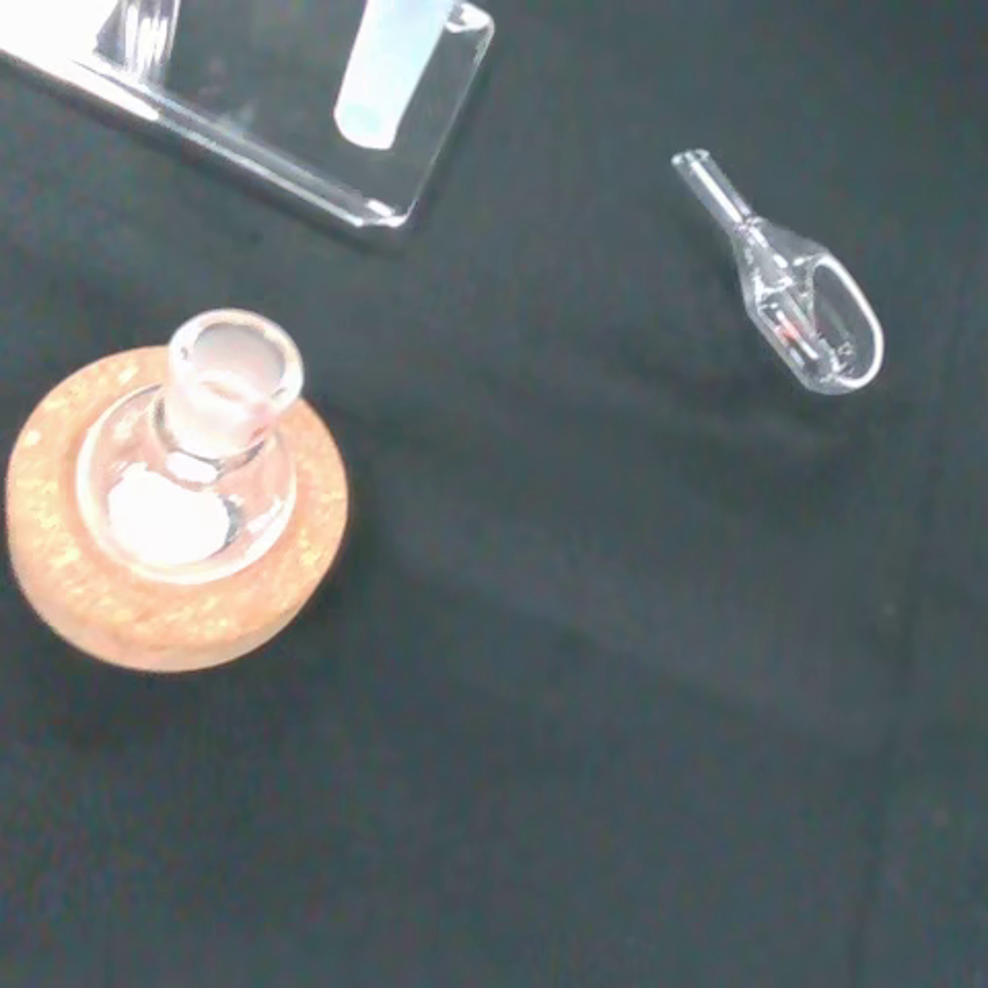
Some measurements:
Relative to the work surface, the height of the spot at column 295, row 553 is 2.9 centimetres.
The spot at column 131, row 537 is 4.0 centimetres above the work surface.
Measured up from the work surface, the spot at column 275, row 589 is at 2.8 centimetres.
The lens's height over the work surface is 34.4 centimetres.
